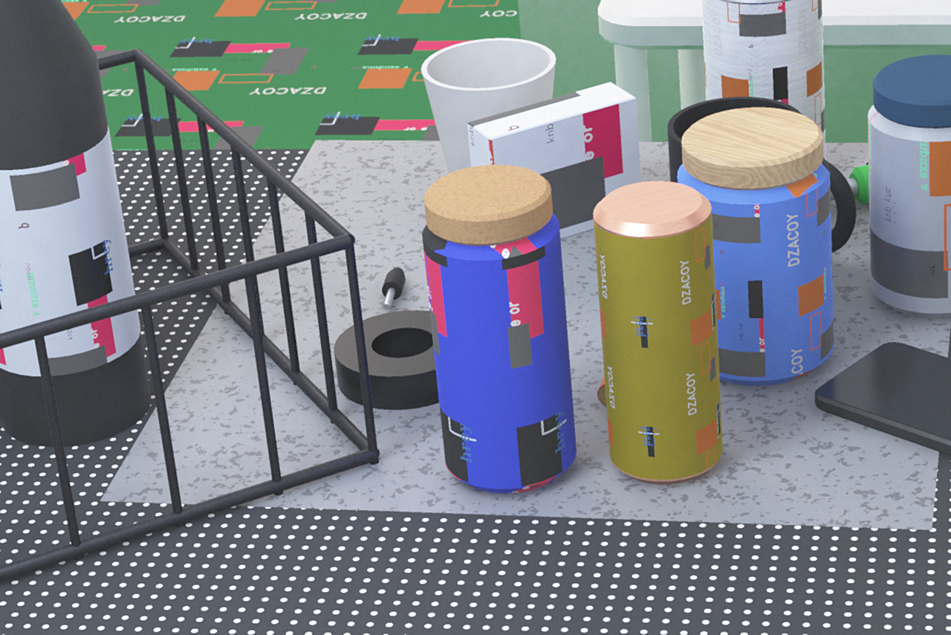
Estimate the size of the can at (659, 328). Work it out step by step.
Real size ≈ 14.0 cm
Endpoints: (650, 181), (670, 483)
Size in pixels = √((670 - 650)² + (483 - 181)²) = 303 px
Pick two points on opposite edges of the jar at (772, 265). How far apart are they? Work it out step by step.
Real size ≈ 13.5 cm
Endpoints: (739, 108), (797, 378)
Size in pixels = √((797 - 739)² + (378 - 108)²) = 276 px
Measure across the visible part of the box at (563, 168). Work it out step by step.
Real size ≈ 7.6 cm
Endpoints: (544, 101), (581, 232)
Size in pixels = √((581 - 544)² + (232 - 101)²) = 136 px
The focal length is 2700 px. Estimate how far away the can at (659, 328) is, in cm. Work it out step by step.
Depth = focal length · real size / size in pixels = 2700 · 14.0 / 303 = 124.8 cm
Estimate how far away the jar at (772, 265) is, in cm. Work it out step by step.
Depth = focal length · real size / size in pixels = 2700 · 13.5 / 276 = 132.1 cm
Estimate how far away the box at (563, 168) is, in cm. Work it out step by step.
Depth = focal length · real size / size in pixels = 2700 · 7.6 / 136 = 150.9 cm
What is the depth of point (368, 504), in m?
1.257
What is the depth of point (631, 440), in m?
1.242
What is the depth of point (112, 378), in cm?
132.3
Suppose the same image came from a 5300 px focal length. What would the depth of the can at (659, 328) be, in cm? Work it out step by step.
Depth = focal length · real size / size in pixels = 5300 · 14.0 / 303 = 244.9 cm
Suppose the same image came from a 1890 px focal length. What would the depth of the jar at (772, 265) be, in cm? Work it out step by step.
Depth = focal length · real size / size in pixels = 1890 · 13.5 / 276 = 92.4 cm
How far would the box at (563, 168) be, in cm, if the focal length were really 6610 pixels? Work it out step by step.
Depth = focal length · real size / size in pixels = 6610 · 7.6 / 136 = 369.4 cm
